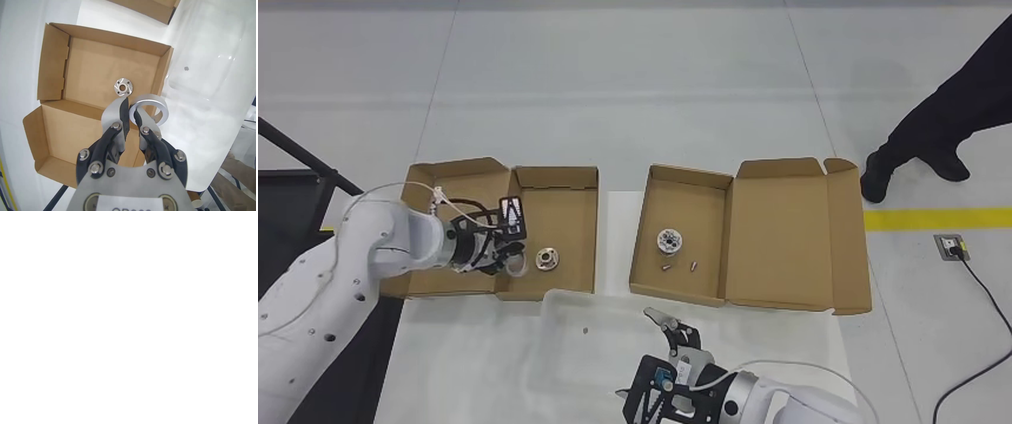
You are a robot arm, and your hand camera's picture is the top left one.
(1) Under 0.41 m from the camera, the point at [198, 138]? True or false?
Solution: True.
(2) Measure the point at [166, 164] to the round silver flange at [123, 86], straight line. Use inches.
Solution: Roughly 9.9 in.
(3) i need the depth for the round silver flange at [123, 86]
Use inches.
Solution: Roughly 11.4 in.
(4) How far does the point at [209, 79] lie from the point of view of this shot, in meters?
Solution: Roughly 0.267 m.
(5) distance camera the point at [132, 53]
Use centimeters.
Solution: Roughly 27.4 cm.
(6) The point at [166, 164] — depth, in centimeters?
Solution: Roughly 6.2 cm.
